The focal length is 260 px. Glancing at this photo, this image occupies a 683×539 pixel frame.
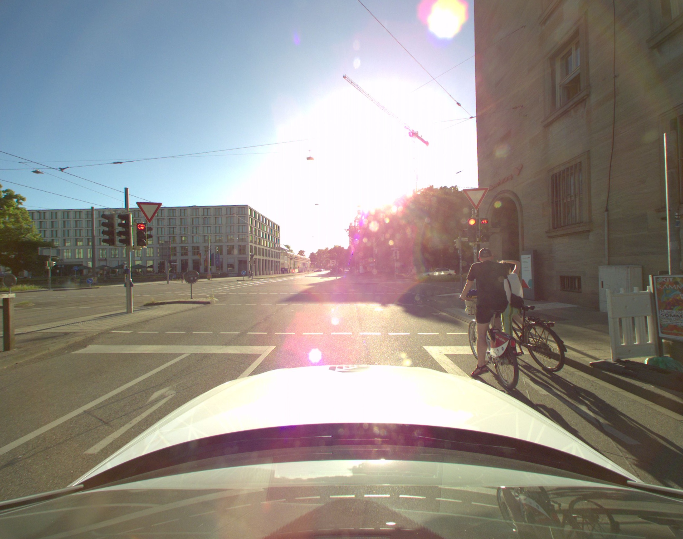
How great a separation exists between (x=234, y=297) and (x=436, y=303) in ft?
35.9

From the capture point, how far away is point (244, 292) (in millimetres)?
17609

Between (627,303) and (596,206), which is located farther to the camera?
(596,206)

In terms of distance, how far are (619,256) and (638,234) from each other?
72 centimetres

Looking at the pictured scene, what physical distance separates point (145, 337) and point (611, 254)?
1245cm

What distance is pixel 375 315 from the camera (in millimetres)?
8668

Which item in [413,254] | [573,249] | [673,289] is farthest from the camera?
[413,254]

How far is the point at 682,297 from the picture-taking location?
3411 millimetres

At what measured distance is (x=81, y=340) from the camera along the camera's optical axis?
5.72m

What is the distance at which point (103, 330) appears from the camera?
6.68 meters

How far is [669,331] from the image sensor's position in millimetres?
3517

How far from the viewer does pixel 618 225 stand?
706cm

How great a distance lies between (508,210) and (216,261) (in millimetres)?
78151

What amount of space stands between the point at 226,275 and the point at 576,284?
7890 centimetres

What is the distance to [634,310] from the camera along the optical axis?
3.69 m

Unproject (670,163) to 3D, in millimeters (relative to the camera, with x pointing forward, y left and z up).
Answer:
(3583, -4548, 1452)

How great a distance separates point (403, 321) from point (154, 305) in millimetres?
10832

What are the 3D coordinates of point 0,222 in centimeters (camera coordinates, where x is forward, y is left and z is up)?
(3772, 5107, 662)

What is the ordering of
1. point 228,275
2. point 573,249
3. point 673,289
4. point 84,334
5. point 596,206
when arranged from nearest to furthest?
1. point 673,289
2. point 84,334
3. point 596,206
4. point 573,249
5. point 228,275

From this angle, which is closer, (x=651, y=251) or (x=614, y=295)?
(x=614, y=295)

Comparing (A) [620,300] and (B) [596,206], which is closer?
(A) [620,300]

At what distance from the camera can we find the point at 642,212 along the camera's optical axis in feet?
21.2

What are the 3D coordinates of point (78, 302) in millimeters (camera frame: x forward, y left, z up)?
(13979, 14620, -1886)
